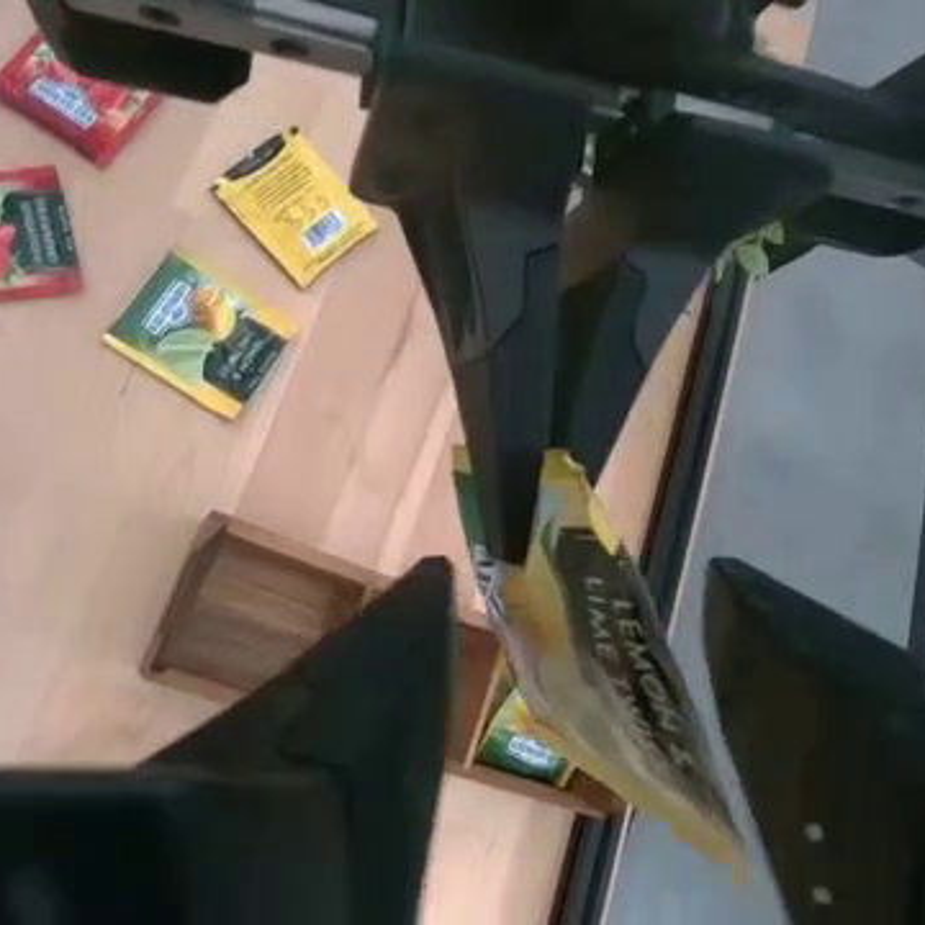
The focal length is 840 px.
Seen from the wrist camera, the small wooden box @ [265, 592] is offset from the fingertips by 5 in left.
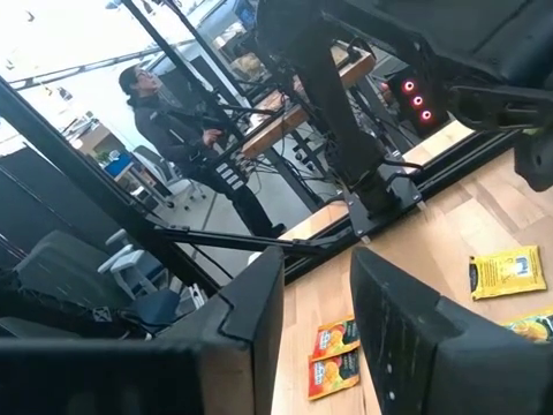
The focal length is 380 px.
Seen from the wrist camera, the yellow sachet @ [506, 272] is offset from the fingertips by 9 in right.
